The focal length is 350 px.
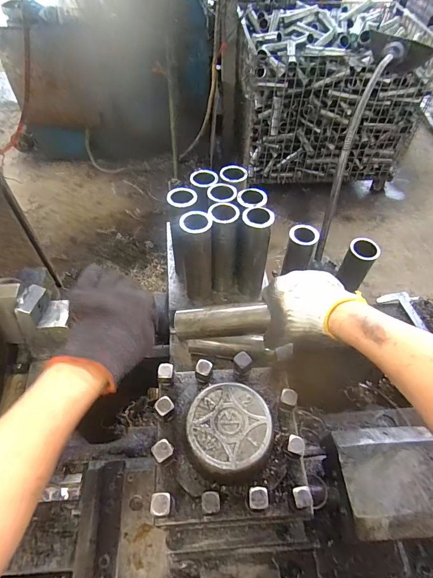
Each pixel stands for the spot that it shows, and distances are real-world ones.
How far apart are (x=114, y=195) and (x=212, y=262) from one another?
175.7 centimetres

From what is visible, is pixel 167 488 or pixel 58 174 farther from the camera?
pixel 58 174

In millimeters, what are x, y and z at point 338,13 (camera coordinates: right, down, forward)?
(606, -1363, 1737)

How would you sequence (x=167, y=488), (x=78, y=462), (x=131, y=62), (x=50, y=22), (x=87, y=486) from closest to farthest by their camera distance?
1. (x=167, y=488)
2. (x=87, y=486)
3. (x=78, y=462)
4. (x=50, y=22)
5. (x=131, y=62)

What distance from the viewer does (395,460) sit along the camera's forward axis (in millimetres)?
427

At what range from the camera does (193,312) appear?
475 mm

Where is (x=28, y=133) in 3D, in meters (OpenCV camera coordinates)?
(-1.140, -0.946, 2.135)

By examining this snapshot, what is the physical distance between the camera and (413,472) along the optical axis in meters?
0.420

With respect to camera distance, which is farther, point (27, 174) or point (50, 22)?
point (27, 174)

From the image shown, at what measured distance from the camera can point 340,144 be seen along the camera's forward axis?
1906mm

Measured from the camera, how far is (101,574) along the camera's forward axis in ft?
1.456

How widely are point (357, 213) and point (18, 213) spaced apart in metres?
1.779

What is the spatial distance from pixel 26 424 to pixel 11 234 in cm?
66.1

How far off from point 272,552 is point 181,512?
18.6cm

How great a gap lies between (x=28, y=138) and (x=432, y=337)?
8.120 ft

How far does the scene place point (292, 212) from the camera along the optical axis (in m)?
2.280

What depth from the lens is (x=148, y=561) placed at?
446 mm

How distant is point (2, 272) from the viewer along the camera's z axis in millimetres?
797

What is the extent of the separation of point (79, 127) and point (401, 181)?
81.05 inches

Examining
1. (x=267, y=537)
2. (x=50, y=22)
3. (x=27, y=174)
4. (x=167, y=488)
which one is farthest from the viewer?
(x=27, y=174)

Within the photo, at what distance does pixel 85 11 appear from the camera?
5.906ft

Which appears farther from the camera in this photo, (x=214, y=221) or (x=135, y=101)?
(x=135, y=101)

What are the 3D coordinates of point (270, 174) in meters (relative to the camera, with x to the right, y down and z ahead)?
(0.318, -0.671, 2.062)
